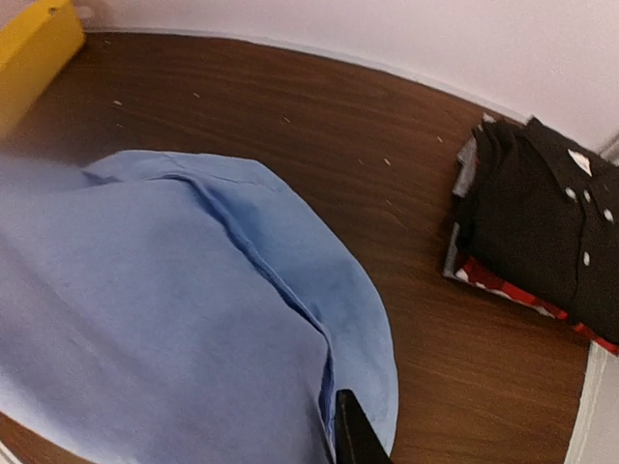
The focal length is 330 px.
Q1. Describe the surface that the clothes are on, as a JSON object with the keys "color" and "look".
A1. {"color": "dark brown", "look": "wood grain"}

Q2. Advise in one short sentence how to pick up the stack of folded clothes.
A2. Support the stack from underneath and keep it level so the clothes stay folded.

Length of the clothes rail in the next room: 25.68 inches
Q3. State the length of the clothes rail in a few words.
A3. 25.68 inches

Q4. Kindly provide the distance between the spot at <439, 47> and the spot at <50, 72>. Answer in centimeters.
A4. 67.9cm

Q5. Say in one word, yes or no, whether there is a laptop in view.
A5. No

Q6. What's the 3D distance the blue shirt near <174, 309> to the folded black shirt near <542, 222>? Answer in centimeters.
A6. 32.0cm

